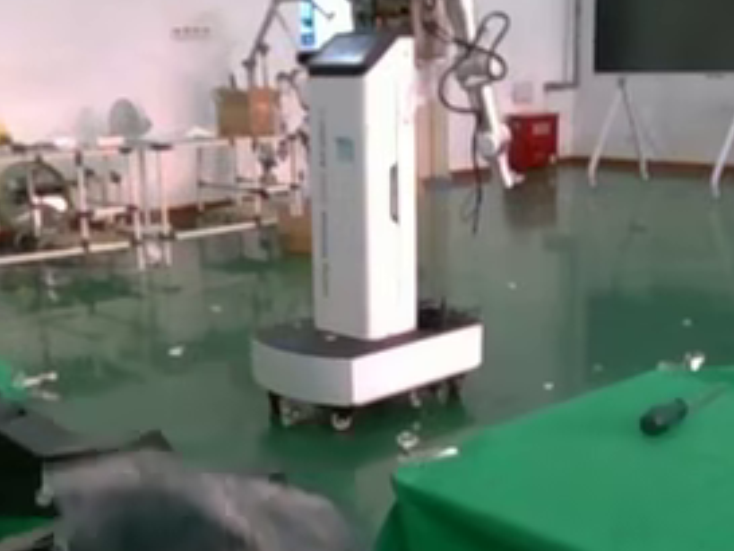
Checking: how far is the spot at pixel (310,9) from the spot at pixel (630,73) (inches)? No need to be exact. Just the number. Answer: 91
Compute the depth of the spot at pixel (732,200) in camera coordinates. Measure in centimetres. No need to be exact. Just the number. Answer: 696
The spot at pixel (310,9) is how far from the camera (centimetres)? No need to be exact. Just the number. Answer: 675
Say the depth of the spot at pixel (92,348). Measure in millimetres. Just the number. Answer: 4235
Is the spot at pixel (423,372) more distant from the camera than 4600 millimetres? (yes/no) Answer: No.
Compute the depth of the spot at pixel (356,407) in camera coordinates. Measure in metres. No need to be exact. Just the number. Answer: 3.15
